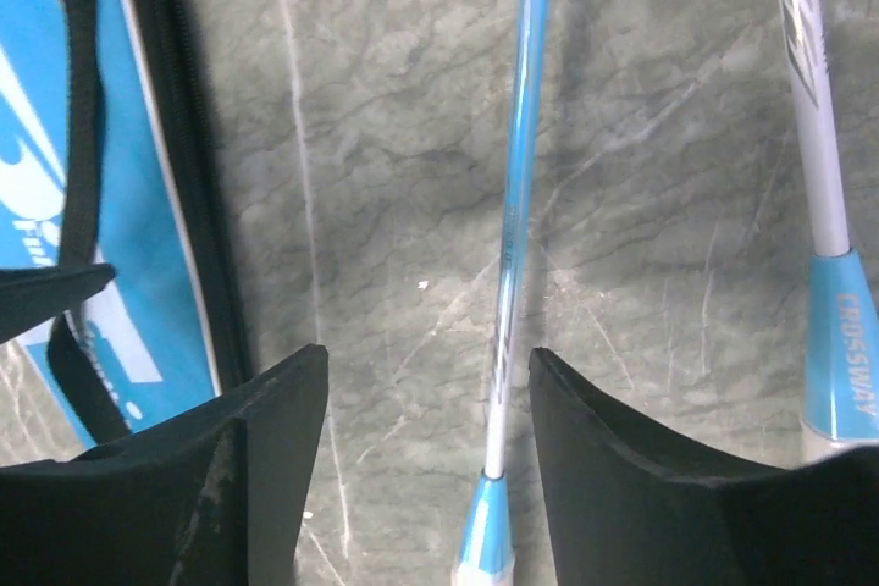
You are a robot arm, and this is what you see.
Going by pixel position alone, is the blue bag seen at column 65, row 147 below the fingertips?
No.
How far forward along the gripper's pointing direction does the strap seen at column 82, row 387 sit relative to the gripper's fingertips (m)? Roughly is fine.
0.07 m.
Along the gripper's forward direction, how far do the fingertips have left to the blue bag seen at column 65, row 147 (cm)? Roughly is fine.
11 cm.
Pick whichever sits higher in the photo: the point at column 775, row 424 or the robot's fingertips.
The robot's fingertips.
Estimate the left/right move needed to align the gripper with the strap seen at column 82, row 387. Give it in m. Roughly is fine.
Left 0.20 m.
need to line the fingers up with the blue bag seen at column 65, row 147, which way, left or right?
Left.
